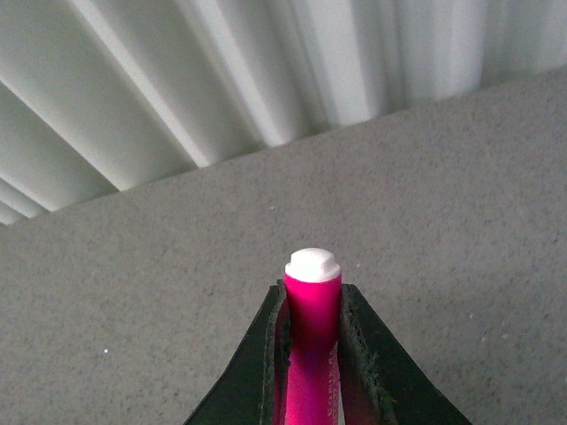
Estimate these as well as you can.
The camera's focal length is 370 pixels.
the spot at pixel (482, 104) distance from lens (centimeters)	45.0
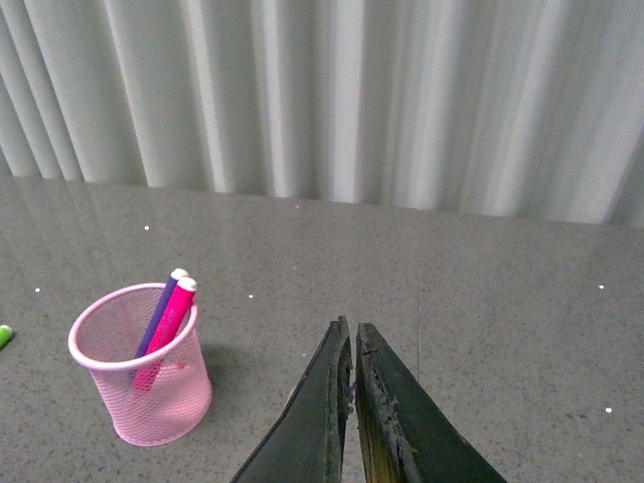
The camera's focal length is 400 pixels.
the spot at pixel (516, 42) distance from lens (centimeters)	54.3
